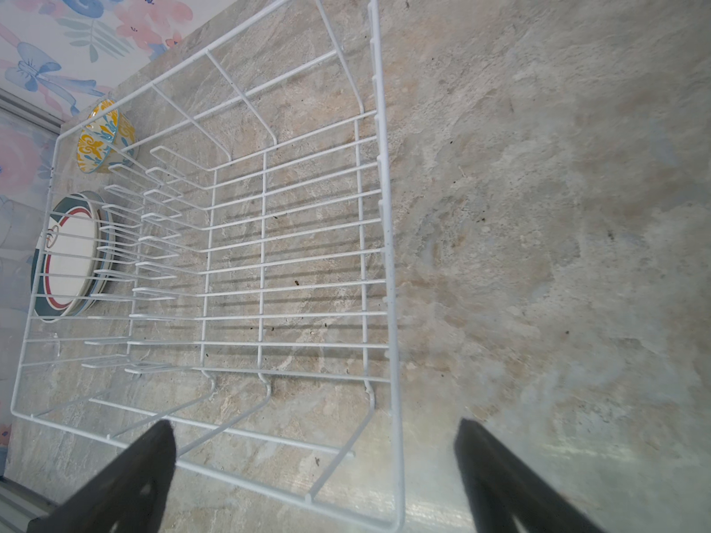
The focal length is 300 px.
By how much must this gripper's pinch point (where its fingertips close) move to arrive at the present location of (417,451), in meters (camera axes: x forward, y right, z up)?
(0.156, 0.062, -0.089)

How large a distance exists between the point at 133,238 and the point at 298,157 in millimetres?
319

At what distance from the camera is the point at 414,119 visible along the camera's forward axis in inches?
11.78

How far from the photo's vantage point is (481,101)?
279mm

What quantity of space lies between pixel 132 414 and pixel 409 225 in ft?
1.413

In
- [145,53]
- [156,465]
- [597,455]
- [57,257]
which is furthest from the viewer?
[145,53]

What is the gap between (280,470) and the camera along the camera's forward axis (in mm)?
287

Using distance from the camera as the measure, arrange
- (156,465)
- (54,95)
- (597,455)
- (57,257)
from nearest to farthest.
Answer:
(156,465) < (597,455) < (57,257) < (54,95)

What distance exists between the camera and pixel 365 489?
0.258 meters

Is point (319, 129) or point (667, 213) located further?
point (319, 129)

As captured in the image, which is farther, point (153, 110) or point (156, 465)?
point (153, 110)

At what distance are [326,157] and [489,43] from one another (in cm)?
17.3

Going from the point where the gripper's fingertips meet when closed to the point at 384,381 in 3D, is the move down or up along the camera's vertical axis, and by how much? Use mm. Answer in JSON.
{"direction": "down", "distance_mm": 39}

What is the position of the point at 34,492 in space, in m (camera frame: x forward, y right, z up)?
(0.433, -0.539, -0.358)

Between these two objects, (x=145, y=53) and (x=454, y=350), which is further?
(x=145, y=53)

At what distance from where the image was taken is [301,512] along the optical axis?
273 mm

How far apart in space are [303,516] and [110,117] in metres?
0.609

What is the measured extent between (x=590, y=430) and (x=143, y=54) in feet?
2.570

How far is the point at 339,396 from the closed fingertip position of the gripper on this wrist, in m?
0.196

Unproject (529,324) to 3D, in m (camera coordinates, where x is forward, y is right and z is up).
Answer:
(0.239, 0.125, -0.040)

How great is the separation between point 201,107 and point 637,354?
0.540 m

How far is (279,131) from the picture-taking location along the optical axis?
36.1 cm

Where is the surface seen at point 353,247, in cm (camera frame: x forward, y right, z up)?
(29.9, -0.5, 1.7)

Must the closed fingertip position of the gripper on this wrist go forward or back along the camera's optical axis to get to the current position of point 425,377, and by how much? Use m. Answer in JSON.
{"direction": "forward", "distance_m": 0.163}

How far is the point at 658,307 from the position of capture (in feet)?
0.712

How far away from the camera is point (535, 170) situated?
25.5 cm

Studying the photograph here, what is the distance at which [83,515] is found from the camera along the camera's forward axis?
2.11 inches
